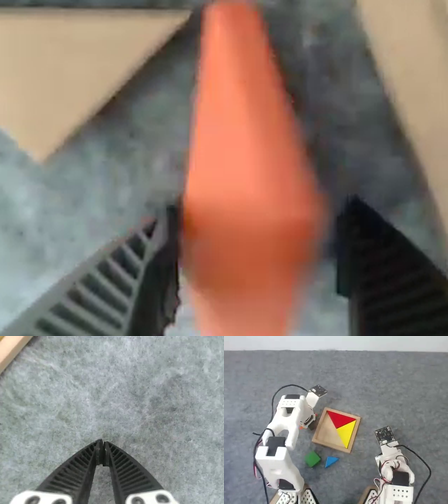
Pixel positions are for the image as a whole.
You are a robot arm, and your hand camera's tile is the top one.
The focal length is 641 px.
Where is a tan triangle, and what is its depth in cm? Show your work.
Location: (36, 66)
Edges: (32, 9), (32, 158)
Apparent span = 158 - 9 = 149 px
True span ~ 2.4 cm
Depth = focal length * true span / apparent span = 641 * 2.4 / 149 = 10.3 cm
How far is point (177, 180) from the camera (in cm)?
11.8
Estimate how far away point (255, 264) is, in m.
0.110
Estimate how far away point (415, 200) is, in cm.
11.9
